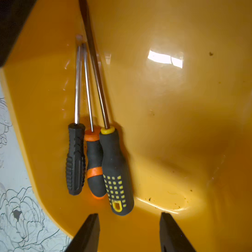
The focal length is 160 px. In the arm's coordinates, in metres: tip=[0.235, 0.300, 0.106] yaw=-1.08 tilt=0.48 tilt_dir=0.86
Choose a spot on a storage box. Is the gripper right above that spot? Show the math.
Storage box: pixel (174, 118)
Spot straight below the gripper: (142, 183)
Gap right in the picture ≈ 0.030 m
Gap up in the picture ≈ 0.063 m
Picture right, in the arm's axes = (cos(yaw), sin(yaw)) = (cos(-1.08), sin(-1.08)) = (0.471, -0.882)
Picture up, in the arm's axes = (-sin(yaw), cos(yaw)) = (0.882, 0.471)
Move = gap right · picture right + gap up · picture up = 0.030 · (0.471, -0.882) + 0.063 · (0.882, 0.471) = (0.070, 0.003) m
New position = tip + move = (0.235, 0.300) + (0.070, 0.003) = (0.305, 0.303) m
Distance to move = √(0.070² + 0.003²) = 0.070 m
Lined up (within 0.02 m)? 0.070 ≥ 0.02, so no
